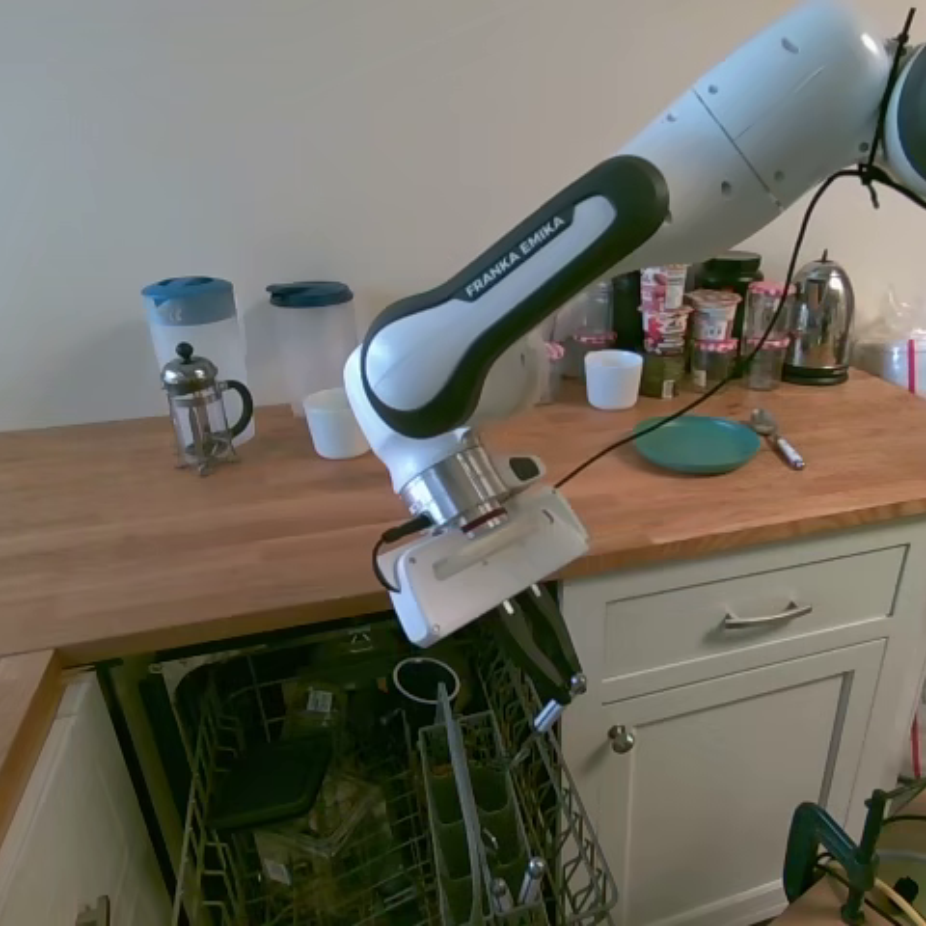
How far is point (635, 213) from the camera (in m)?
0.496
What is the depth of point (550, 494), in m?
0.711
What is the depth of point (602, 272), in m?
0.517
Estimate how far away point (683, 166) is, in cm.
50.7
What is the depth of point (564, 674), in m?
0.643
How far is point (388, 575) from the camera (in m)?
0.604
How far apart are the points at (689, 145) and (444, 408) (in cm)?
24.1
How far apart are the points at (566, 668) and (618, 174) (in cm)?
39.6
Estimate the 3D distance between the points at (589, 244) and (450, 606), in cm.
29.4
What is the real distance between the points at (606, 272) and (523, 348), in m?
0.122
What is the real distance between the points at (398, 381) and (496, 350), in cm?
7.3
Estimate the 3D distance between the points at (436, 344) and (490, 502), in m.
0.174
